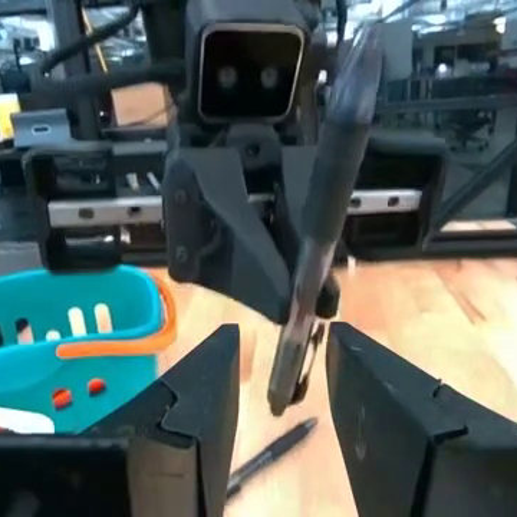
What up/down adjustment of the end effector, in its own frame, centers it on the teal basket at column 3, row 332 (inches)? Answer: down: 6.4 inches
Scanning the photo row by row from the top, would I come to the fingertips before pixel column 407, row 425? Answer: yes
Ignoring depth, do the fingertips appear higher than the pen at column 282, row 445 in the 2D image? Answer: yes
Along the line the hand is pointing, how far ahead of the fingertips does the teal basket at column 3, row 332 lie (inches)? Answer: about 12.0 inches
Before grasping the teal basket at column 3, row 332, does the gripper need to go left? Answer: yes
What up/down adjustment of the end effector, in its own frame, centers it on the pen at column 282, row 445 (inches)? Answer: down: 7.8 inches
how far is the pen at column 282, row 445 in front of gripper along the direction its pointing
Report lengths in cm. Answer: about 19.0 centimeters
